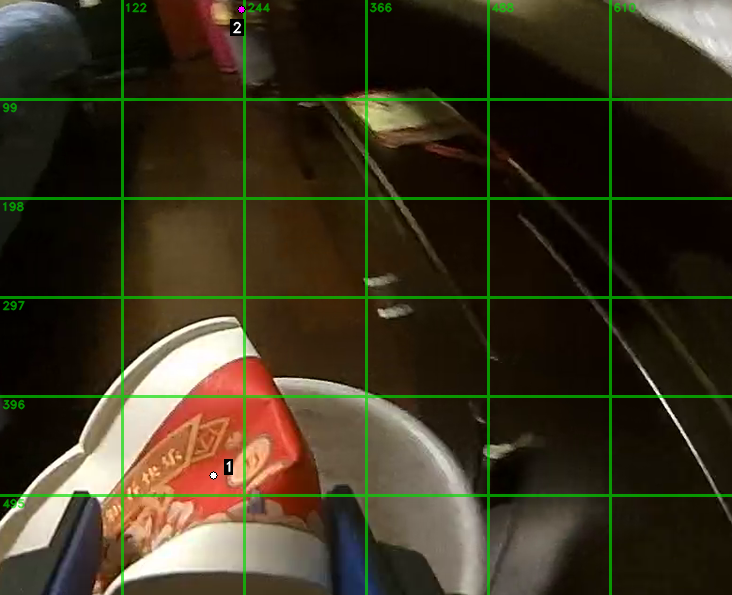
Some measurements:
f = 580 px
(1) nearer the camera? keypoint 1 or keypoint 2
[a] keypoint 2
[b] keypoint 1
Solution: [b]
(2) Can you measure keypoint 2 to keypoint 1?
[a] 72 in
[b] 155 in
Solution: [a]
